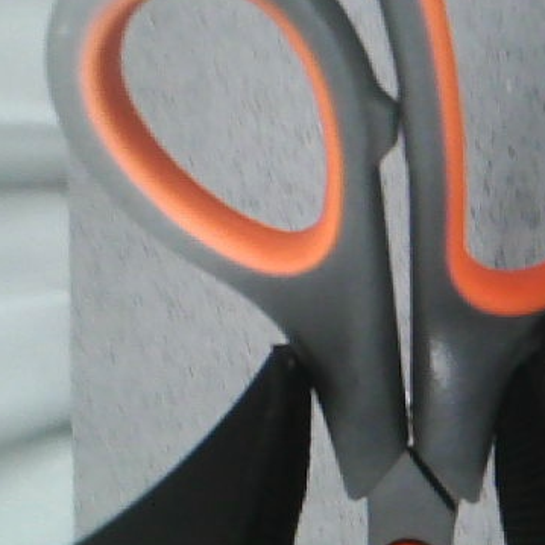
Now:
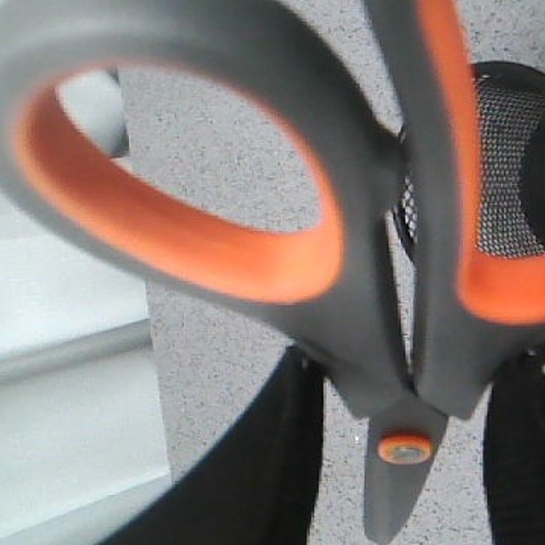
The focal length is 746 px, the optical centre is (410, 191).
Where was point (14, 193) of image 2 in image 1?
moved
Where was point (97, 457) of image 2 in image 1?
out of view
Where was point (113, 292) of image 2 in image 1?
out of view
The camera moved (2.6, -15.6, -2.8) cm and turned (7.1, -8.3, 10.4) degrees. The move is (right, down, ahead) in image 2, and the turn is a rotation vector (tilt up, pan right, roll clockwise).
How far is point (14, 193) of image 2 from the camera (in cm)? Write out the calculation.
Match in image 1: it moved, so can't triangulate
Depth ≈ 7.6 cm
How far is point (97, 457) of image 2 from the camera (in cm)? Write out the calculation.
Match in image 1: out of view, so can't triangulate
Depth ≈ 51.1 cm
